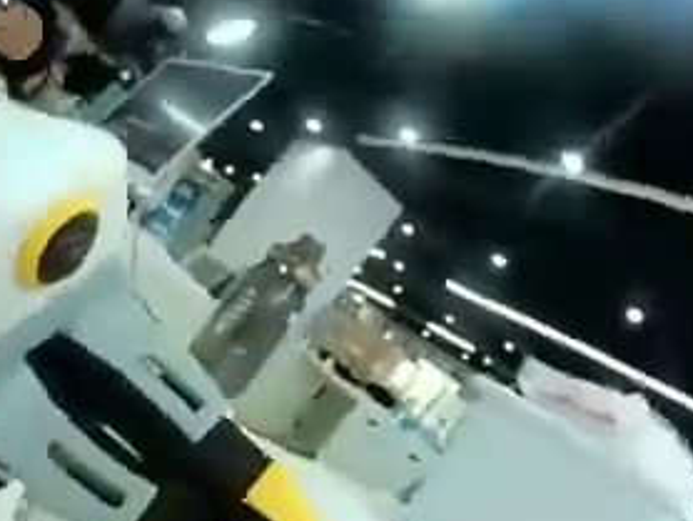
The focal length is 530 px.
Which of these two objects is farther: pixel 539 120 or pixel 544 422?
pixel 539 120

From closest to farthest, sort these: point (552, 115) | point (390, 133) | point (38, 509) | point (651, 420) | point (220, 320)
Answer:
1. point (38, 509)
2. point (220, 320)
3. point (651, 420)
4. point (552, 115)
5. point (390, 133)

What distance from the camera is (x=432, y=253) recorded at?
5792mm

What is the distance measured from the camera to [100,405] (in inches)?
5.92

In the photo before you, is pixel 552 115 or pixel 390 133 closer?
pixel 552 115

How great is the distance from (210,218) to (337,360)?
2.151 meters

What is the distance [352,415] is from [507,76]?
238.5cm

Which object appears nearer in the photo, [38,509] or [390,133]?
[38,509]

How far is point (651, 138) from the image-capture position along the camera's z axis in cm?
271.5

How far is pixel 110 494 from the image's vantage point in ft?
0.422

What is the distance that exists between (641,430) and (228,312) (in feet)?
1.824

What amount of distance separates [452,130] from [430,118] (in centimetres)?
22.2

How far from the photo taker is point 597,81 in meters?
2.698

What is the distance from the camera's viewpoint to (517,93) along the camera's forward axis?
3.279 m

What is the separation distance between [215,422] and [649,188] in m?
3.331

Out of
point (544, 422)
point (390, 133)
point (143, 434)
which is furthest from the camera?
point (390, 133)

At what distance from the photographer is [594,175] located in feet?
10.279

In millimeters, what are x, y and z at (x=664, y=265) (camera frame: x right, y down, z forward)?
(2452, -5, 3540)

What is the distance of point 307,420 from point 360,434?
0.924 metres

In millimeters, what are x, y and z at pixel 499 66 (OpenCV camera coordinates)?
(1006, -1273, 3180)

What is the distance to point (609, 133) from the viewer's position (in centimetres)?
296.1

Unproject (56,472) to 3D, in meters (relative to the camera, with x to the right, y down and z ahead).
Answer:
(-0.080, 0.058, 0.122)

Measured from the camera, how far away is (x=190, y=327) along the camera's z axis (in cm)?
208.4
